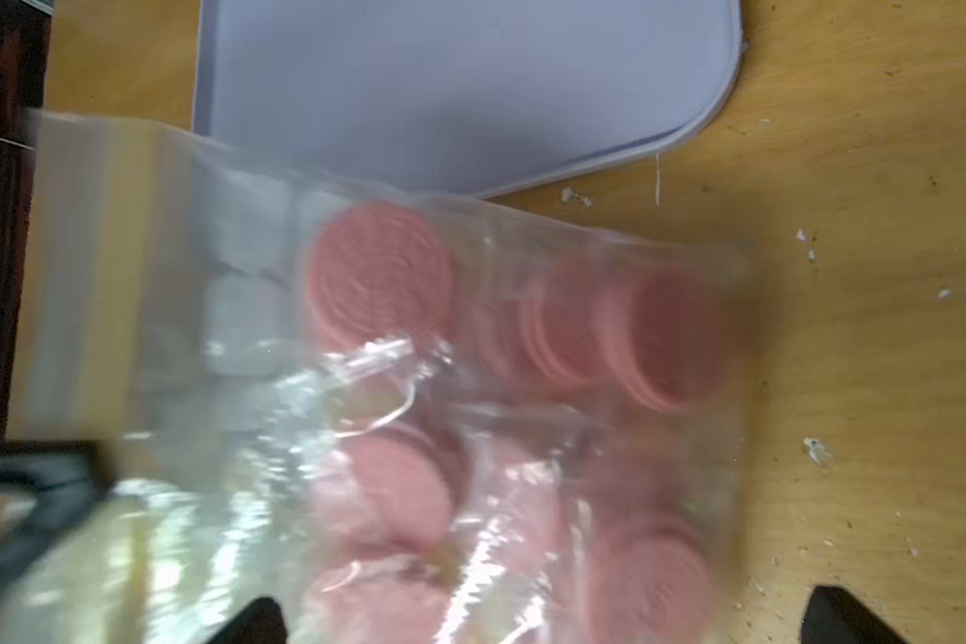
> Is the lilac tray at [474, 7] located at the right of the gripper, in this picture?
No.
> up or down in the picture so the gripper points at the lilac tray
up
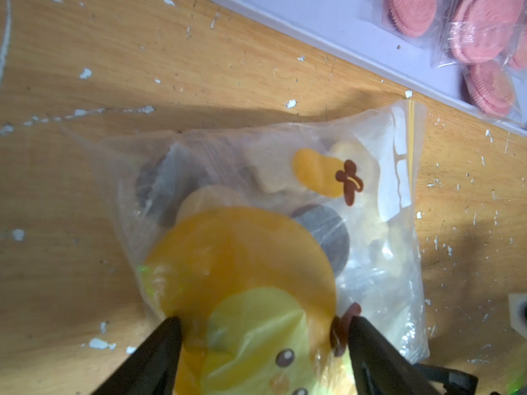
> Is the lilac tray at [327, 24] located at the right of the gripper, in this picture?
Yes.
> up or down in the picture so the gripper points at the lilac tray
up
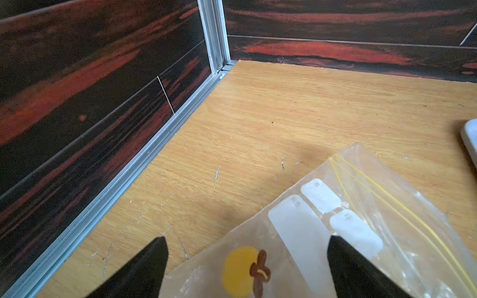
> Is the ziploc bag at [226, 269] located at the right of the gripper, in this picture?
No.
> up or down in the picture so the gripper points at the ziploc bag
down
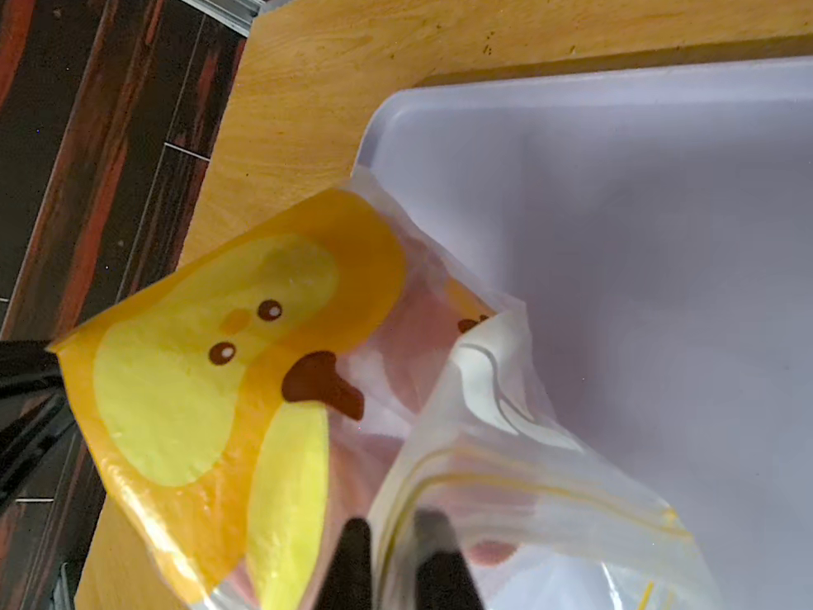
> Is the ziploc bag at [257, 380] located at the right of the gripper, in this picture?
No.
